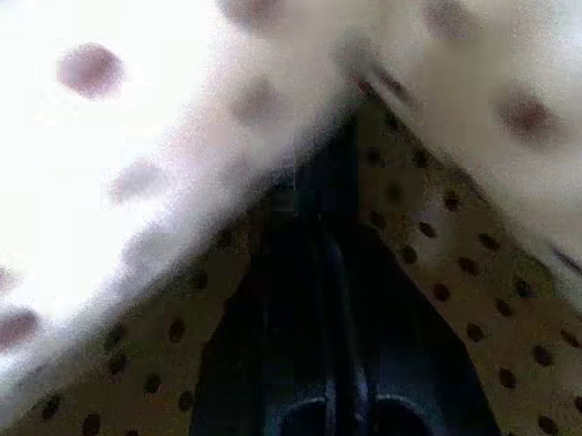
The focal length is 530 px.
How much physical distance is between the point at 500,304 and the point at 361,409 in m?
0.04

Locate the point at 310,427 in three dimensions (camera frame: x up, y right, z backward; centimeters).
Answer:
(-2.4, 0.2, -6.1)

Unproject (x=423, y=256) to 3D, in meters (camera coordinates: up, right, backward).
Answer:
(-0.007, 0.024, -0.099)

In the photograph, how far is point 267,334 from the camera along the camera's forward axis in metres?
0.07

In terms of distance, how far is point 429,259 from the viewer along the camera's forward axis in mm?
98

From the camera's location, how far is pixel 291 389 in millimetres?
61

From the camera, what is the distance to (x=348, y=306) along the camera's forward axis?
68mm

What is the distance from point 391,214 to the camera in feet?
0.33

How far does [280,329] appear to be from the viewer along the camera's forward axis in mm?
67

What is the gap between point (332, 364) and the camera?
0.207 feet

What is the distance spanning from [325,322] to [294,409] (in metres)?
0.01

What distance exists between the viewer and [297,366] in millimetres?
63

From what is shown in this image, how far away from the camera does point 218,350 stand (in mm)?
67

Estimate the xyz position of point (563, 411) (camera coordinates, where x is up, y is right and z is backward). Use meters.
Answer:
(-0.031, 0.043, -0.086)
